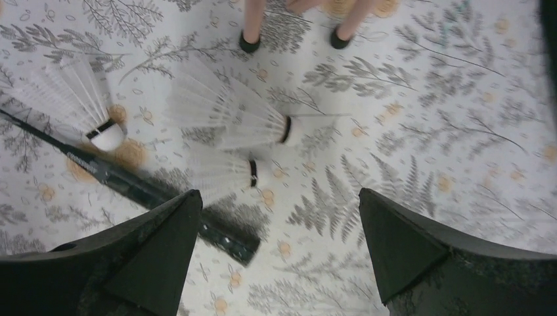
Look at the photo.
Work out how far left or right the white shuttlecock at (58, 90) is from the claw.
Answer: left 0.172 m
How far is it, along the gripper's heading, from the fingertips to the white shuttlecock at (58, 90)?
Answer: 0.100 m
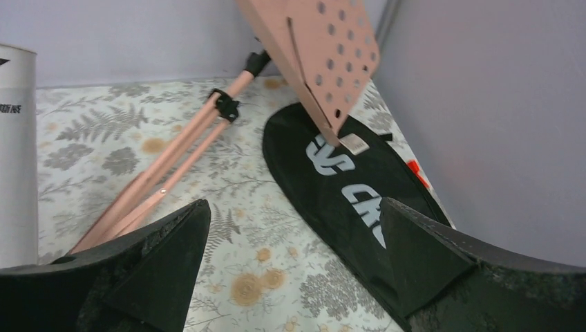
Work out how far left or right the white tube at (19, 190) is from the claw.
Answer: left 0.200 m
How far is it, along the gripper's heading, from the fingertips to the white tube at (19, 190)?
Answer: 0.043 m
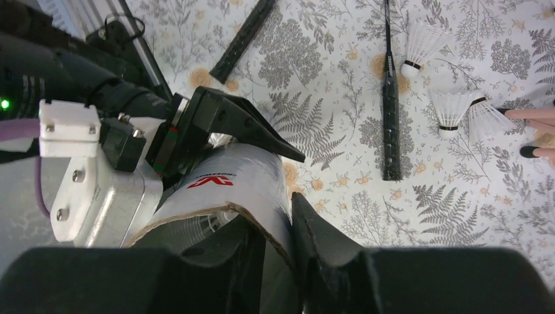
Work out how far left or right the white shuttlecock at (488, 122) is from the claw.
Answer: right 0.322 m
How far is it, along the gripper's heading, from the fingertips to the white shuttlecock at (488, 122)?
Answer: 0.240 m
